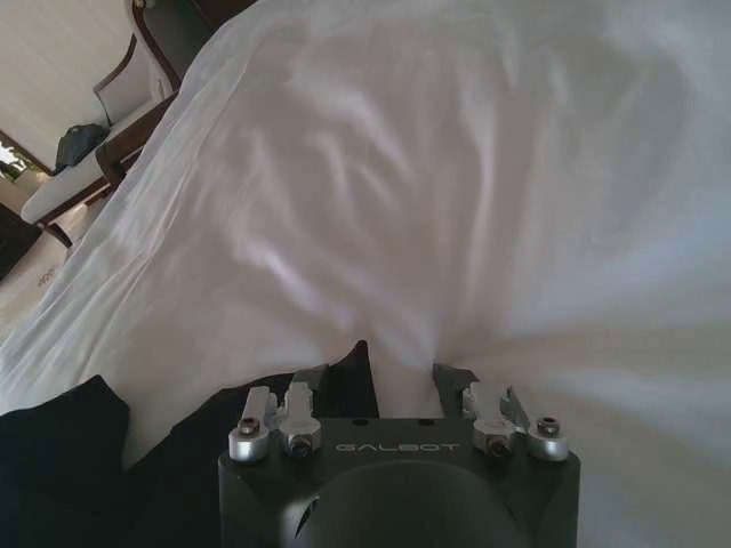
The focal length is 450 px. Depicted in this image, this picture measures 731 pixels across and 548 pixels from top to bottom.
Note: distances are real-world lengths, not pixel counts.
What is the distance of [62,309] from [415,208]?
405 mm

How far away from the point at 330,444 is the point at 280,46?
0.643m

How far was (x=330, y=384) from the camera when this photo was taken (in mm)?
189

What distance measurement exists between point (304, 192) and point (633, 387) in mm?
236

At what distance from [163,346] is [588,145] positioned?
0.260 m

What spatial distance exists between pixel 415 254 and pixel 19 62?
392.8 cm

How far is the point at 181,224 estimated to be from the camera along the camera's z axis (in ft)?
1.306

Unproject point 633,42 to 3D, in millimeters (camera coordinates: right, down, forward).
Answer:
(140, -120, 226)

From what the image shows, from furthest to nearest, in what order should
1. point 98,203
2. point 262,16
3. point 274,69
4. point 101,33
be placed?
point 98,203
point 101,33
point 262,16
point 274,69

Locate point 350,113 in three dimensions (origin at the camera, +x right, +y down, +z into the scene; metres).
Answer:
(-0.008, -0.131, 0.359)

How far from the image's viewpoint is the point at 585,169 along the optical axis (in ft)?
0.633

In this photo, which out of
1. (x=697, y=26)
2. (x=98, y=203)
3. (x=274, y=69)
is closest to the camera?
(x=697, y=26)

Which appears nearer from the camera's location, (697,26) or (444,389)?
(444,389)

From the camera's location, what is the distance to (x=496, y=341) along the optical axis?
0.169m

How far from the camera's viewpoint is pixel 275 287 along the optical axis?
261 millimetres

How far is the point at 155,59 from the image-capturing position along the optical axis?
90.30 inches

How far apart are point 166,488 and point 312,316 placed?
4.00 inches

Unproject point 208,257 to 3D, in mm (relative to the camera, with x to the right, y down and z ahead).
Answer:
(-112, -14, 332)

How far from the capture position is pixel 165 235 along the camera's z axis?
15.67 inches

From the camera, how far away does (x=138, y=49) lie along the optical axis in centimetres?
286.0

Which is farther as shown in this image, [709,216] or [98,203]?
[98,203]

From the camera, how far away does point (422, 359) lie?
0.183 meters

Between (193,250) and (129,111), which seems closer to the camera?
(193,250)
